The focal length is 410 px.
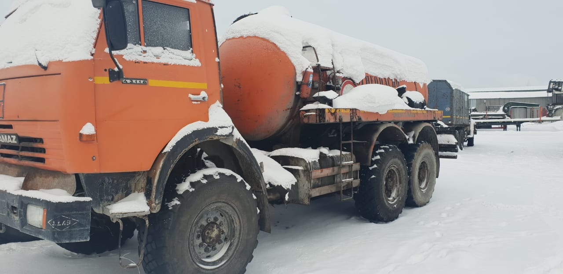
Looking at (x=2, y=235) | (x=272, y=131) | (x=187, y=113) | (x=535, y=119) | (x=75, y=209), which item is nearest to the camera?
(x=75, y=209)

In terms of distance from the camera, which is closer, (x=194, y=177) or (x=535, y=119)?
(x=194, y=177)

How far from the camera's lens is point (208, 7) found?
392cm

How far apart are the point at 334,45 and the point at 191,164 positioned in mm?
3210

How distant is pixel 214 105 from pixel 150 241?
133cm

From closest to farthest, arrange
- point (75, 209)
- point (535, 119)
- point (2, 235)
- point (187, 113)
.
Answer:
1. point (75, 209)
2. point (187, 113)
3. point (2, 235)
4. point (535, 119)

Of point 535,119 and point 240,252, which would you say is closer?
point 240,252

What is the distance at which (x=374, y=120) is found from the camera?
6.14 meters

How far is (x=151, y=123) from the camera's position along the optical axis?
3445 millimetres

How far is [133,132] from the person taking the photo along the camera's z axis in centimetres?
335

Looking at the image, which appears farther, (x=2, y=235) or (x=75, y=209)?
(x=2, y=235)

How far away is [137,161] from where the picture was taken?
338 cm

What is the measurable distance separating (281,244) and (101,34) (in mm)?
3343

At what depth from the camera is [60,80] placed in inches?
122

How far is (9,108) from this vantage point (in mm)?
3527

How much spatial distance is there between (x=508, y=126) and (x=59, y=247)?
45.5 metres

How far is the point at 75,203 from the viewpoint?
312cm

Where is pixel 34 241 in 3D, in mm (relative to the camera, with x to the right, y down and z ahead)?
(-3141, 1331, 5281)

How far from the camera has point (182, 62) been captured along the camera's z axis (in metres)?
3.65

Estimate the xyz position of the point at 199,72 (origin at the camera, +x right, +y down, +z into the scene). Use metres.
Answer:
(-0.75, -0.59, 3.76)

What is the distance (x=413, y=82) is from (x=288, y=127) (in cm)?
415

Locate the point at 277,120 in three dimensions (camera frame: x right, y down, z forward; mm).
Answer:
(-53, -209, 5254)

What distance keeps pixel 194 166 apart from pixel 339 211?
372cm
